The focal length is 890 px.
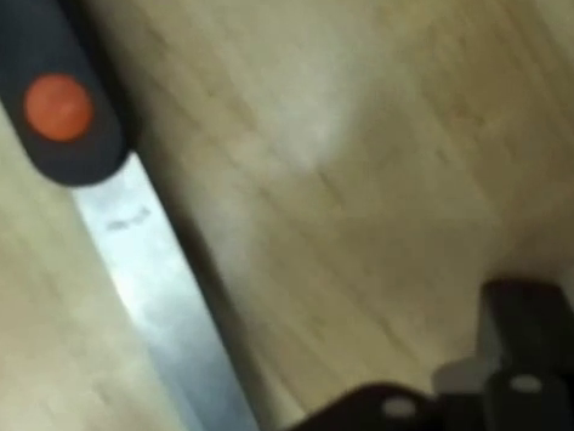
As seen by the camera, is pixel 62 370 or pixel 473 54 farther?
pixel 62 370

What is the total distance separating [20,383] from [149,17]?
76 mm

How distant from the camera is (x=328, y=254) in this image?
0.547ft

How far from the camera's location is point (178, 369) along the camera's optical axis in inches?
6.68

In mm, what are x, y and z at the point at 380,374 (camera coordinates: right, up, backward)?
(18, -31, -172)

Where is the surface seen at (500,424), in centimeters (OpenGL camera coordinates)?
(2.8, -2.7, -11.3)

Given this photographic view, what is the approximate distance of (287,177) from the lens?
0.164 meters

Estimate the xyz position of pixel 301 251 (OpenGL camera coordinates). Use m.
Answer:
(0.003, -0.007, -0.167)

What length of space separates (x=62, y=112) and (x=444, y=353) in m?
0.082

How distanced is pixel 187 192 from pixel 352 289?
0.117 feet

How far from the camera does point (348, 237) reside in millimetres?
165

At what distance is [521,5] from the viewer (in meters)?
0.152

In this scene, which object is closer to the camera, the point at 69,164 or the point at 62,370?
the point at 69,164

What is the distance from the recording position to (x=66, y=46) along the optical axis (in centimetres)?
14.8

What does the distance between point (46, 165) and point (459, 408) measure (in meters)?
0.079

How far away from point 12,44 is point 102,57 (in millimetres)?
14

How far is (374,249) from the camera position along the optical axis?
0.166 metres

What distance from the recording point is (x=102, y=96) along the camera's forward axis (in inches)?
5.92

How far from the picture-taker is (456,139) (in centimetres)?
15.9
